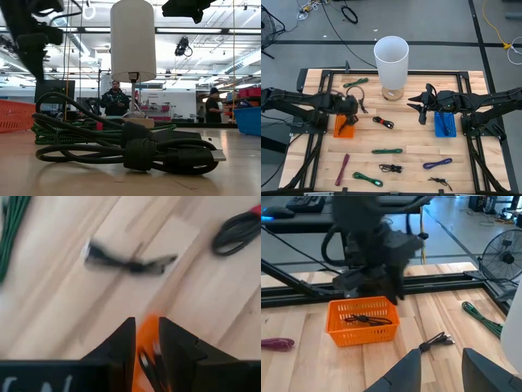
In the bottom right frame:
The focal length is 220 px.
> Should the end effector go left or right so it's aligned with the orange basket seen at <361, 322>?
Left
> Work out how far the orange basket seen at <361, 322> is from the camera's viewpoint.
52.3 cm
